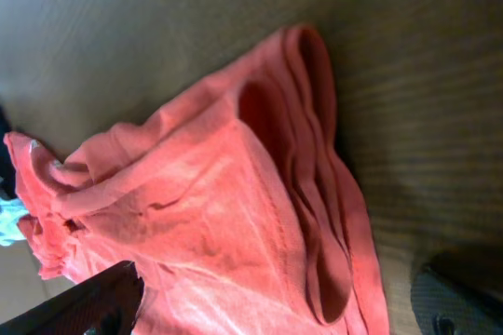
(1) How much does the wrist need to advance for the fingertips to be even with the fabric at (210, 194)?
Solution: ~62 mm
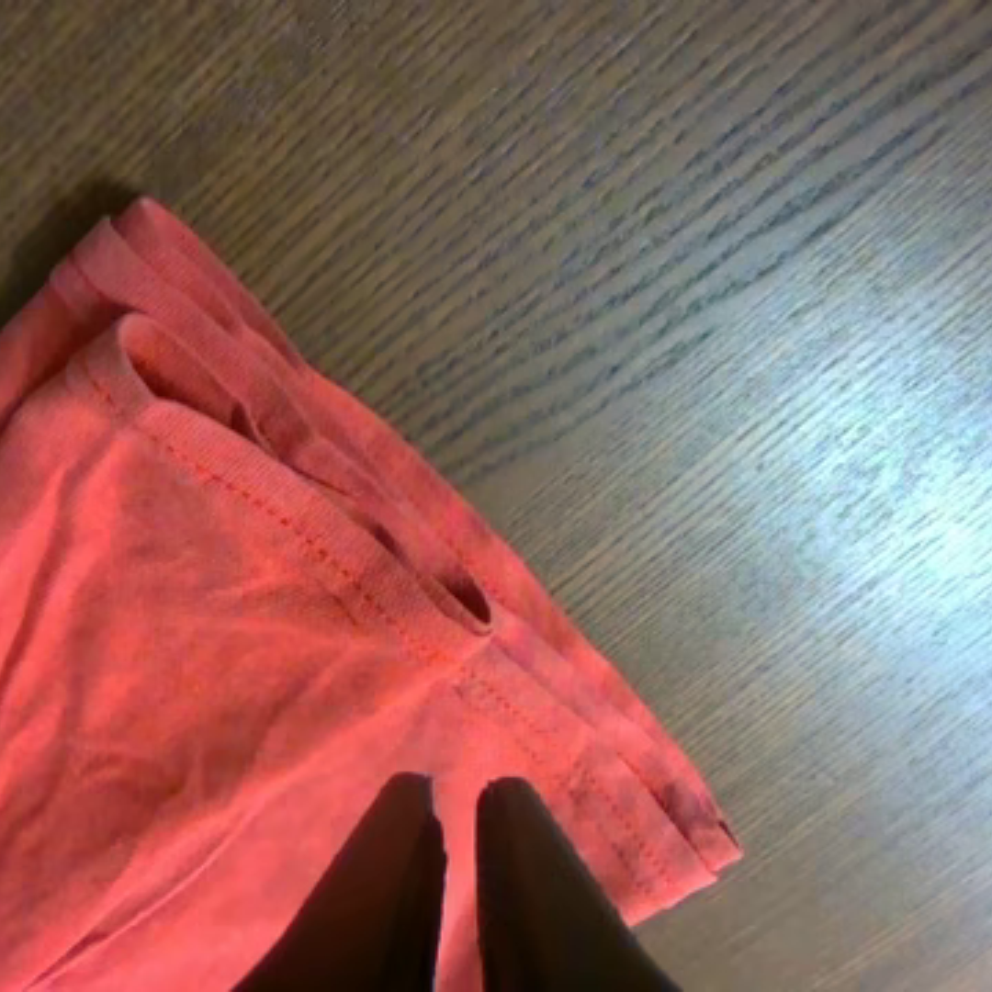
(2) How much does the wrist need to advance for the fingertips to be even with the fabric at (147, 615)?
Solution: ~75 mm
